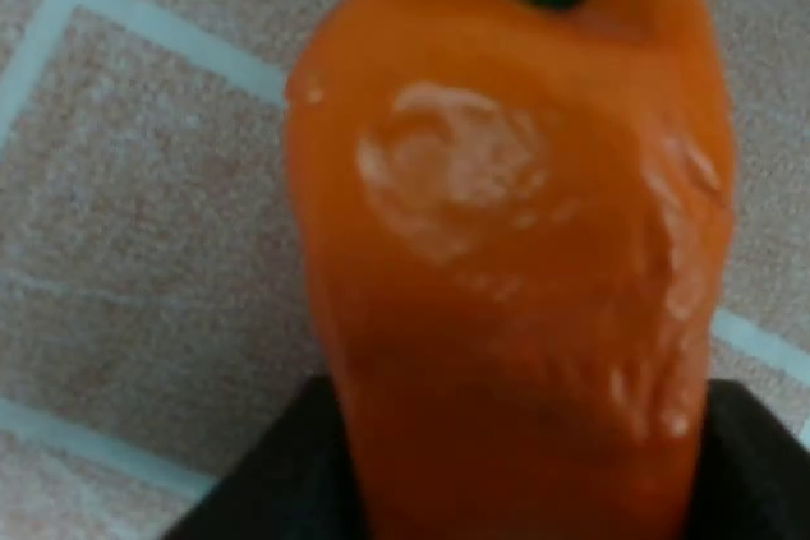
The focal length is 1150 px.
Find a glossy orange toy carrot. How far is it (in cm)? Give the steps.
Location: (511, 153)
Endpoints: (286, 162), (733, 162)
Apparent size = 733 − 286 = 447 px
Actual size ≈ 3.6 cm
Depth = focal length × actual size ÷ apparent size = 1150 × 3.6 ÷ 447 = 9.3 cm
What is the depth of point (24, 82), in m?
0.109
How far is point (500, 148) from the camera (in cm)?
8.6
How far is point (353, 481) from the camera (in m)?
0.102
